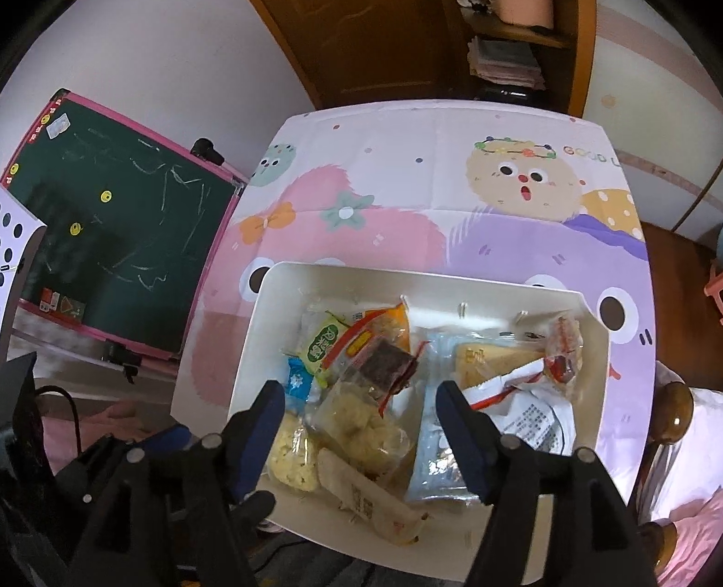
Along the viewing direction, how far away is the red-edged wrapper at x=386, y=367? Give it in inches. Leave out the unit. 9.2
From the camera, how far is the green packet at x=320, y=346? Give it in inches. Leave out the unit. 11.1
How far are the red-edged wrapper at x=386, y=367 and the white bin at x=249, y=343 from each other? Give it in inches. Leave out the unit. 5.2
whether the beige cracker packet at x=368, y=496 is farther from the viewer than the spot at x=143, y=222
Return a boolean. false
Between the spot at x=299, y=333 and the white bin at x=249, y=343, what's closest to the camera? white bin at x=249, y=343
